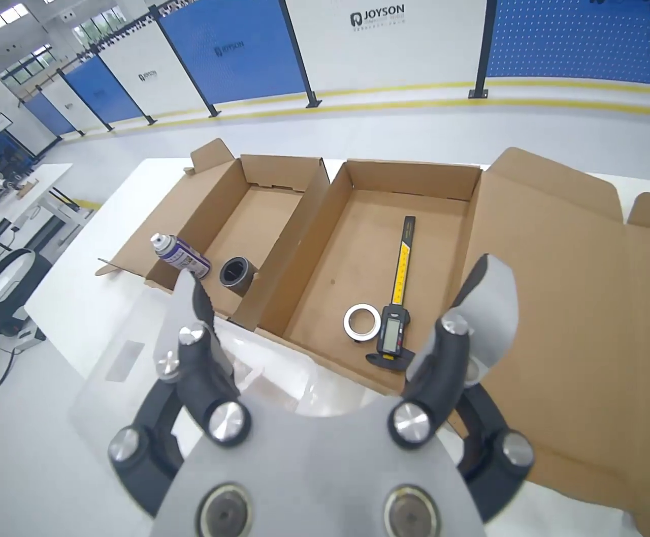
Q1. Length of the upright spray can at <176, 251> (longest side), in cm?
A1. 11 centimeters

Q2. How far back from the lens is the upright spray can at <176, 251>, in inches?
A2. 16 inches

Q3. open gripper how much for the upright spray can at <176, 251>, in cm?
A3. 5 centimeters

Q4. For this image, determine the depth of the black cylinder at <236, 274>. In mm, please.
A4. 381 millimeters

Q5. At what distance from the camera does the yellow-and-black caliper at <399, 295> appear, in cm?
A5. 33 centimeters

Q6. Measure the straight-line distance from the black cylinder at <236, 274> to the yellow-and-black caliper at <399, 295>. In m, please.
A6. 0.25 meters

